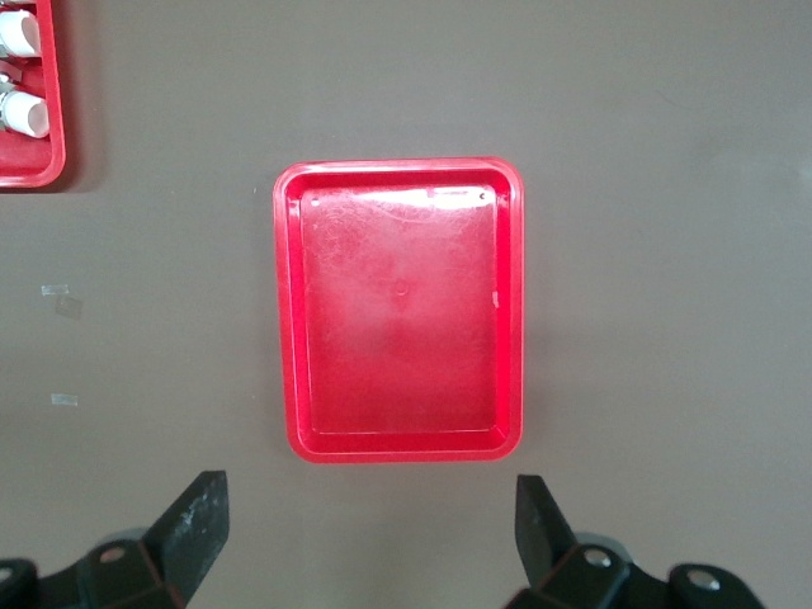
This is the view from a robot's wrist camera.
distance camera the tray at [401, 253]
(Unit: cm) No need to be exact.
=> 56
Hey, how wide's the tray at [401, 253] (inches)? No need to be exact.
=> 11
